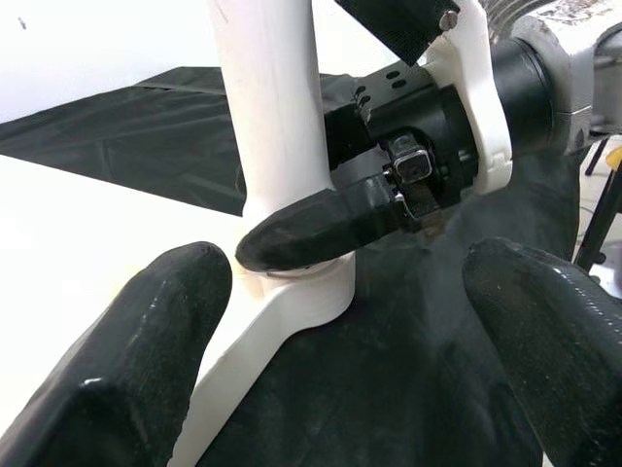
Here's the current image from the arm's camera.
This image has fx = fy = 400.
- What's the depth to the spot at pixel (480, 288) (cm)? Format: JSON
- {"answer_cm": 9}
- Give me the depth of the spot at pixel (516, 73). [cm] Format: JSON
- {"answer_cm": 14}
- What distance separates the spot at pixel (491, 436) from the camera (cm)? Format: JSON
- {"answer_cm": 16}
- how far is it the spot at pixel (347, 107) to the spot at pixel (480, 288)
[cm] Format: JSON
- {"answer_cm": 11}
